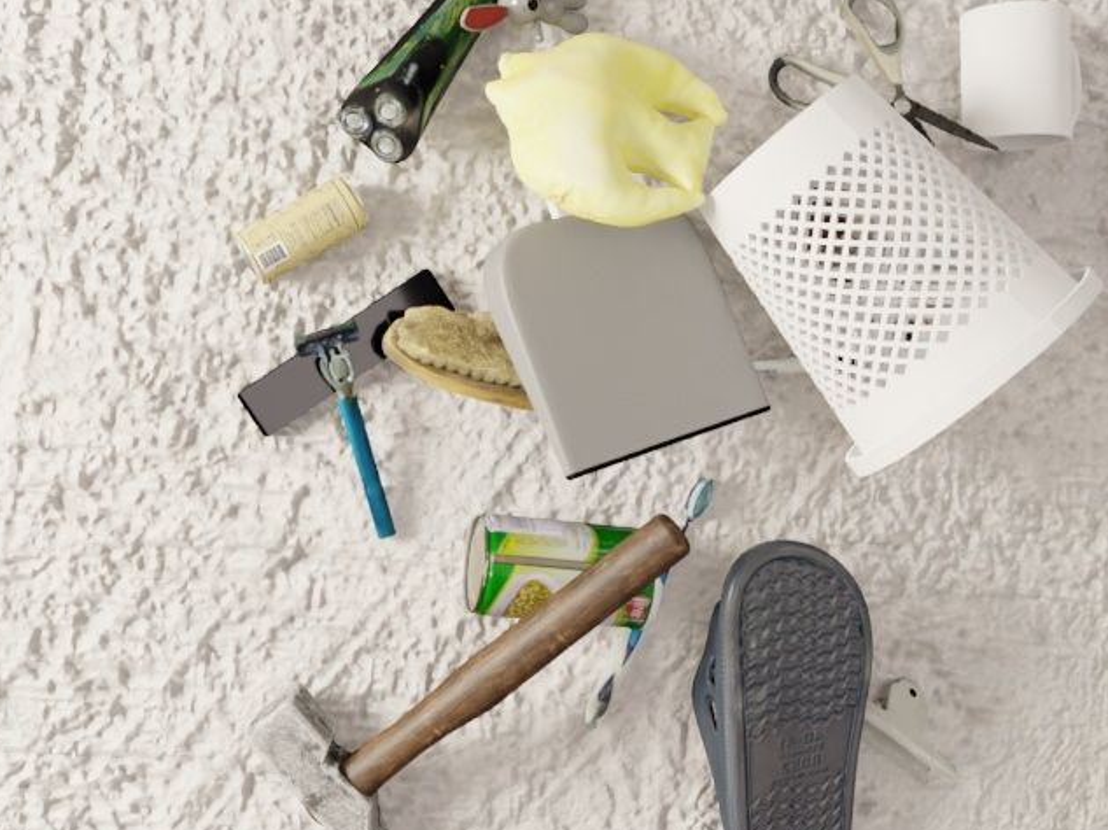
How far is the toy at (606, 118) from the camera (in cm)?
103.6
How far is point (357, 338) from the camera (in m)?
1.038
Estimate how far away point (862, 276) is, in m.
1.121
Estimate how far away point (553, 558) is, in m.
1.015
